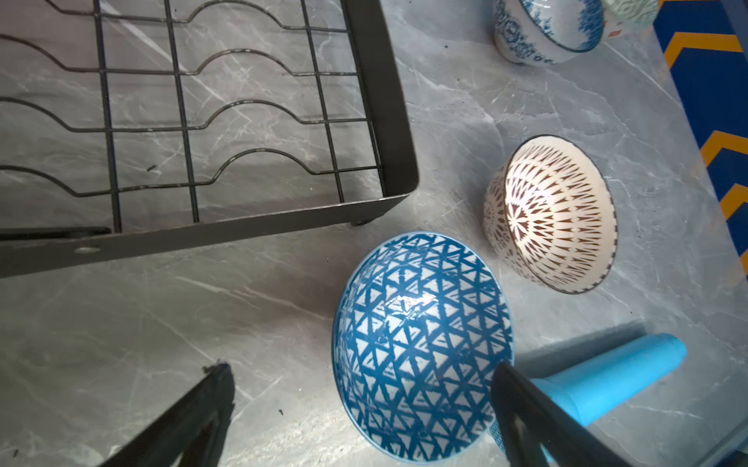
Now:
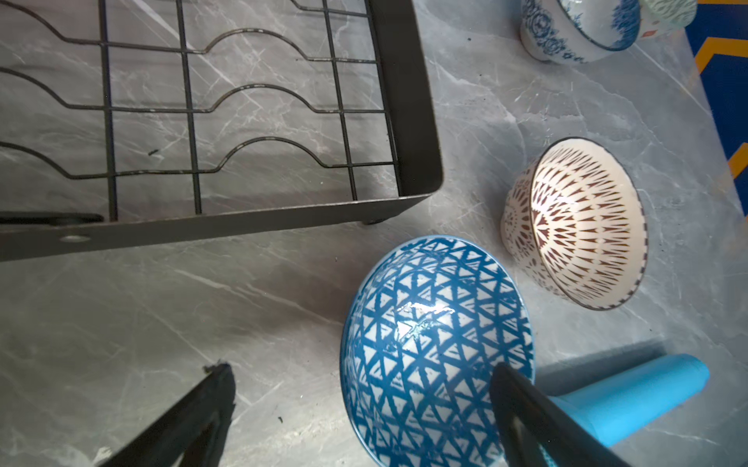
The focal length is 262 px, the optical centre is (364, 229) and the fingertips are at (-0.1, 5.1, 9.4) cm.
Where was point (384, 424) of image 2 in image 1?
[376, 409]
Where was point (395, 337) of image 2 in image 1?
[386, 329]
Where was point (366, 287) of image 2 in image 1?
[354, 282]
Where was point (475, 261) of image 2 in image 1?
[456, 254]
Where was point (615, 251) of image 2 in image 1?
[589, 238]
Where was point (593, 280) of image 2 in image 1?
[570, 266]
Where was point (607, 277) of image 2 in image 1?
[582, 263]
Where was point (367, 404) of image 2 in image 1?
[361, 391]
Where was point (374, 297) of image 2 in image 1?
[364, 293]
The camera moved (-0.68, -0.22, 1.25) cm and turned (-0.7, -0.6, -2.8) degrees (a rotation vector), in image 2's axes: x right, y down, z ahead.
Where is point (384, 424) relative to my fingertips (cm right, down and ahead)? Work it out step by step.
In image 1: (376, 409)
Lens distortion: small
Without the rotation = (376, 409) rotated by (0.7, 0.6, 2.8) degrees = (370, 405)
Disparity in y = 405 - 424 = -19 px
Pixels from centre = 405 - 229 = 176 px
Depth = (focal length * move down - pixels from centre * move ahead) / disparity = (262 * (-0.22) - 176 * 1.25) / (-19) = (-57.64 - 220) / (-19) = -277.64 / (-19) = 14.6 cm
Right of the camera ~ 1.1 cm
Down from the camera ~ 10.2 cm
From the fingertips = (right, down, depth) - fingertips = (1.1, 10.2, 14.6) - (-0.1, 5.1, 9.4) = (1.2, 5.1, 5.2) cm
If I closed now, would that point be between the fingertips? no
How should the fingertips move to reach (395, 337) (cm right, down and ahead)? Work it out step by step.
In image 1: (386, 329)
Lens distortion: small
Without the rotation = (386, 329) rotated by (0.7, 0.6, 2.8) degrees = (384, 326)
Disparity in x = 384 - 395 = -11 px
Pixels from centre = 384 - 364 = 20 px
Depth = (focal length * move right - pixels from centre * move ahead) / disparity = (262 * (-0.68) - 20 * 1.25) / (-11) = (-178.16 - 25) / (-11) = -203.16 / (-11) = 18.5 cm
Right of the camera ~ 2.2 cm
Down from the camera ~ 7.2 cm
From the fingertips = (right, down, depth) - fingertips = (2.2, 7.2, 18.5) - (-0.1, 5.1, 9.4) = (2.3, 2.1, 9.1) cm
If I closed now, would that point be between the fingertips? no
